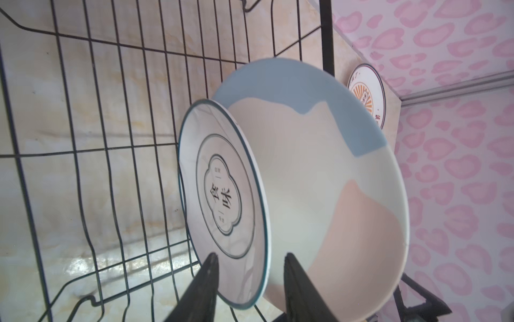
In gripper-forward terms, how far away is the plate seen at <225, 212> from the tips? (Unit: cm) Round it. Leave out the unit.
8
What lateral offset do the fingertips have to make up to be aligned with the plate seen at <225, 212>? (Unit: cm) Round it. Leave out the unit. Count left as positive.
2
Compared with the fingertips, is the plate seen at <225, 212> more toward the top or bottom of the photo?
top
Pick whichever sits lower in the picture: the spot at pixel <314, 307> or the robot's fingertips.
the spot at pixel <314, 307>
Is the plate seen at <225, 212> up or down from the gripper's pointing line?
down
